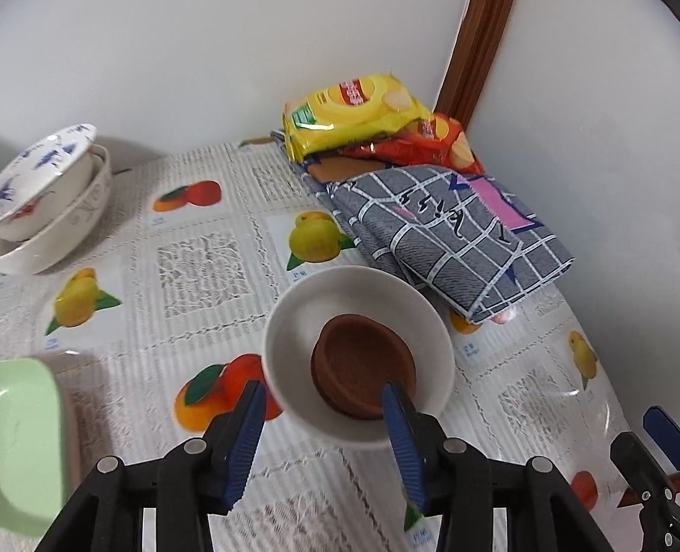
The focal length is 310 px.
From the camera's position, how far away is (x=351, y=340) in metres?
0.193

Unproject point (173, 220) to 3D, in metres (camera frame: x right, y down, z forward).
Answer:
(-0.175, -0.064, 0.288)

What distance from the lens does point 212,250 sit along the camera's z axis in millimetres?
271

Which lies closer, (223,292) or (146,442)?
(146,442)

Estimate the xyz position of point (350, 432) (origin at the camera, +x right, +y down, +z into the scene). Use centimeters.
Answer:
(0.7, 8.6, 15.2)

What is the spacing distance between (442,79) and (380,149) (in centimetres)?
29.2

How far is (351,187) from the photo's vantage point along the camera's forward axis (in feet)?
0.956

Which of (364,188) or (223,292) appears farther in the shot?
(364,188)

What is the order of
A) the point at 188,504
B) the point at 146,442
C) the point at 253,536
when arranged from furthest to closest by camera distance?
the point at 146,442
the point at 253,536
the point at 188,504

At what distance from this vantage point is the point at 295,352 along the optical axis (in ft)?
0.605

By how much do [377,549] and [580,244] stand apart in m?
0.503

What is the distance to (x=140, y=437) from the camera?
6.32 inches

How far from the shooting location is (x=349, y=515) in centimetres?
15.9

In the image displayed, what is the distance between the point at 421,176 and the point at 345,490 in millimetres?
314

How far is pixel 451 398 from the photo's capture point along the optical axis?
225 mm

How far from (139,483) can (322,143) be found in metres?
0.364

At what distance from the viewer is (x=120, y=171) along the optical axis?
33.8 centimetres
